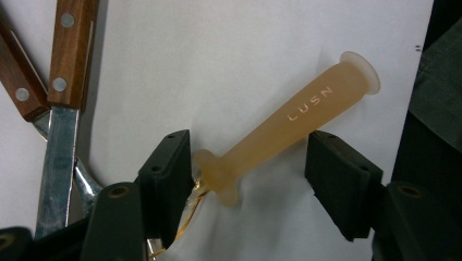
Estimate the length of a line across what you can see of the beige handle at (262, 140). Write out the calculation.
Real size ≈ 8.6 cm
Endpoints: (206, 185), (364, 60)
Apparent size = √((364 − 206)² + (185 − 60)²) = 201 px
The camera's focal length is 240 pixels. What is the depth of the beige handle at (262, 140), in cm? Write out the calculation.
Depth = focal length × real size ÷ apparent size = 240 × 8.6 ÷ 201 = 10.3 cm
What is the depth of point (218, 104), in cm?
11.0
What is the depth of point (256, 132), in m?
0.104
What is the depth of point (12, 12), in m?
0.113
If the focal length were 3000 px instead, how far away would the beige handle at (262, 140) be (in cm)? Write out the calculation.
Depth = focal length × real size ÷ apparent size = 3000 × 8.6 ÷ 201 = 128.4 cm
